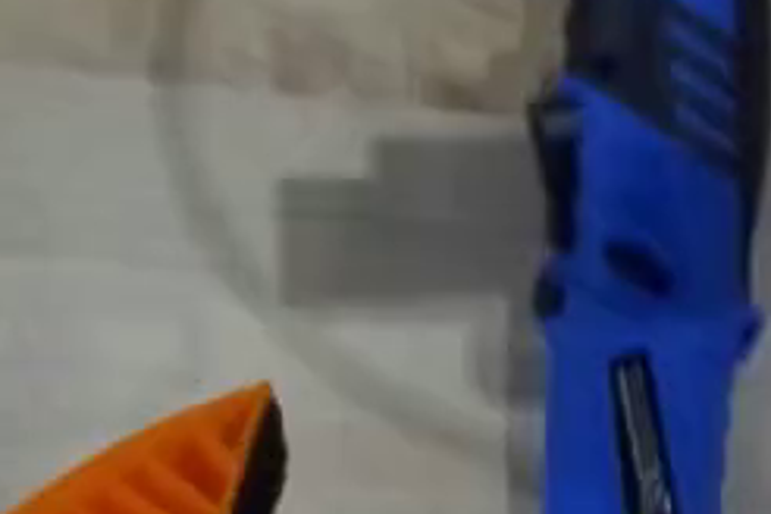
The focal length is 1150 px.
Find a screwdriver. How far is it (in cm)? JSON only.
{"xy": [637, 299], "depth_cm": 25.8}
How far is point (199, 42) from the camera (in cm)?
27.1
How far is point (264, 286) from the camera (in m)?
0.295
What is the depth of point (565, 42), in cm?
25.2
